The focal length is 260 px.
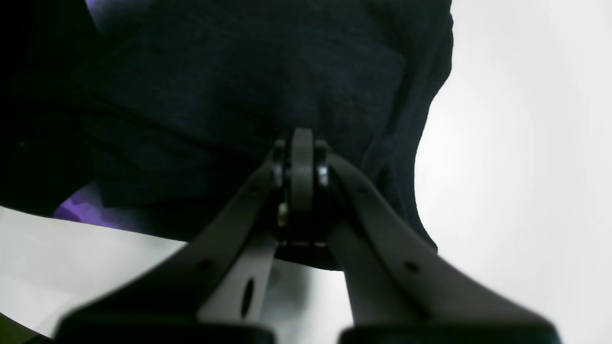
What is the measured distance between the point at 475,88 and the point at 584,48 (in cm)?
9.6

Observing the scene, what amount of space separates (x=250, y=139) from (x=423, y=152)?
12.7cm

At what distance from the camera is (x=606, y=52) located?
202 millimetres

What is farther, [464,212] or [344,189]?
[464,212]

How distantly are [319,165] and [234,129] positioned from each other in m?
0.093

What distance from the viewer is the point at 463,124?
0.649 feet

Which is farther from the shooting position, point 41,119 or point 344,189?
point 41,119

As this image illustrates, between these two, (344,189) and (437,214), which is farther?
(437,214)

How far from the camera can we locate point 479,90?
0.198 m

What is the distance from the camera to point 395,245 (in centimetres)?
6.4

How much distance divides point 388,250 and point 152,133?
16.6 centimetres

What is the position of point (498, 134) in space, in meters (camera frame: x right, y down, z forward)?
(0.146, -0.029, 0.198)

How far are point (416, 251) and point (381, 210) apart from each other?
0.056 feet

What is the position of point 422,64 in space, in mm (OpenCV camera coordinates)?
(77, -72, 174)

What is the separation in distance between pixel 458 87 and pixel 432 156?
5.6 cm

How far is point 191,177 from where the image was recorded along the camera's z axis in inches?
6.70

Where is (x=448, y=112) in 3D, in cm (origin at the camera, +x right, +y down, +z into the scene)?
(10.7, -4.5, 19.7)

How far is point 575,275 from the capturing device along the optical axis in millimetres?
197

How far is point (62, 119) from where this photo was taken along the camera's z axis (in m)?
0.168

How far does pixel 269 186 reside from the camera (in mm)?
89

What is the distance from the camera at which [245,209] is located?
3.09 inches
